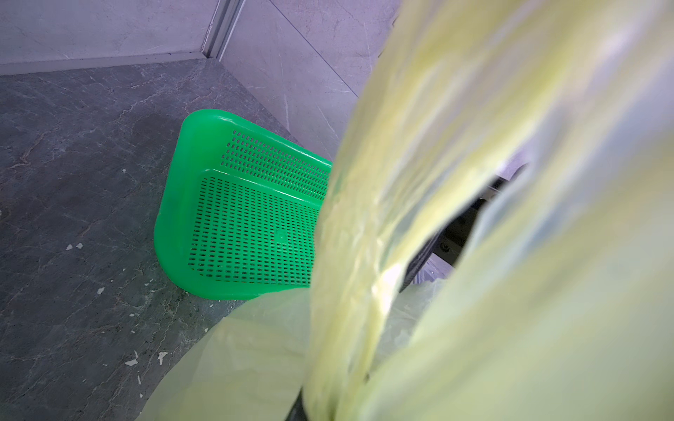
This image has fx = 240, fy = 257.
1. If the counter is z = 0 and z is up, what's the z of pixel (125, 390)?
0.0 inches
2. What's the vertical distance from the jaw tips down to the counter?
10.1 inches
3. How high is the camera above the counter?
13.2 inches
